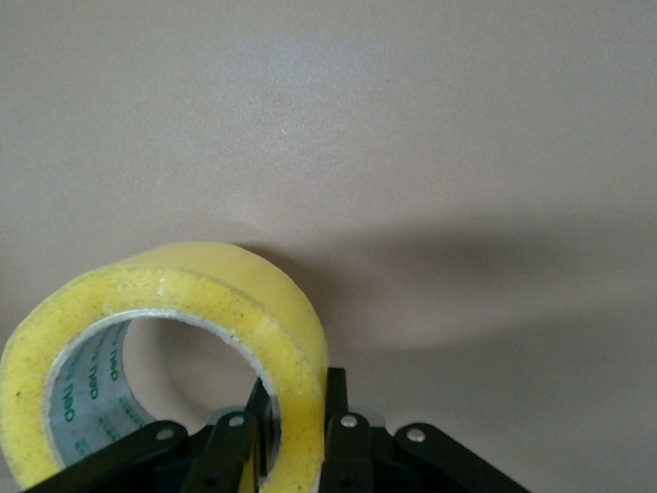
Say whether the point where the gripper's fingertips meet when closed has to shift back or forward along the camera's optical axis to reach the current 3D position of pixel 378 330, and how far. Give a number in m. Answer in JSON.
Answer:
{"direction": "forward", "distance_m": 0.035}

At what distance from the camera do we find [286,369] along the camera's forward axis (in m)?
0.127

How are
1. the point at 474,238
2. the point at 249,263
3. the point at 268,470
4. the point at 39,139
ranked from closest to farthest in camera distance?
the point at 268,470, the point at 249,263, the point at 474,238, the point at 39,139

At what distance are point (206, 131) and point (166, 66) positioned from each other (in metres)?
0.037

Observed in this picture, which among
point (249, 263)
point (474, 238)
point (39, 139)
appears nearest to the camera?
point (249, 263)

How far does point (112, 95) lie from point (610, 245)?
0.250m

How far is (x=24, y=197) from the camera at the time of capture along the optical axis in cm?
21.3

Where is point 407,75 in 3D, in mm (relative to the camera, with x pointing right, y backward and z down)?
(35, -180, -78)

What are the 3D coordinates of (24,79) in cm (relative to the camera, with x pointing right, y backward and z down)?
(-15.8, -20.3, -8.7)

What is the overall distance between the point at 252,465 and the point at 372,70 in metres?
0.164

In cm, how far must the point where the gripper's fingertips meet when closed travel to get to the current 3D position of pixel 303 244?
7.0

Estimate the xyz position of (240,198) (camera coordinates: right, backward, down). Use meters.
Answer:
(-0.045, -0.198, -0.025)

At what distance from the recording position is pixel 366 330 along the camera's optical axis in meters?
0.200

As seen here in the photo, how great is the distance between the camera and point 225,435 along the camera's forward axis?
111 millimetres

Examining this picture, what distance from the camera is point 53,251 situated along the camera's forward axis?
0.708 feet

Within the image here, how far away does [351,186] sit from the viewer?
19.1 cm

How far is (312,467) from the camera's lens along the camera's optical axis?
13.2 centimetres

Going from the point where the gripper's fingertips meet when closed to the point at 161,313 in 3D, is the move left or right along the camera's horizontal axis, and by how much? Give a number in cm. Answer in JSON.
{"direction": "left", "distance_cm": 4.2}

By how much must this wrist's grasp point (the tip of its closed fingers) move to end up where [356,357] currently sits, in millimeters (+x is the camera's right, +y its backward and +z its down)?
(24, -39, -4)

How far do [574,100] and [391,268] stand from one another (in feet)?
0.359

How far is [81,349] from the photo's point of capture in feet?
0.446

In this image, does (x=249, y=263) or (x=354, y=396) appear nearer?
(x=249, y=263)

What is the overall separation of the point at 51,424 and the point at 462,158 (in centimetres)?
18.9

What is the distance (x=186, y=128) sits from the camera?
0.197m

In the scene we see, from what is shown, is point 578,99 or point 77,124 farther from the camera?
point 77,124

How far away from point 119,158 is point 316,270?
117mm
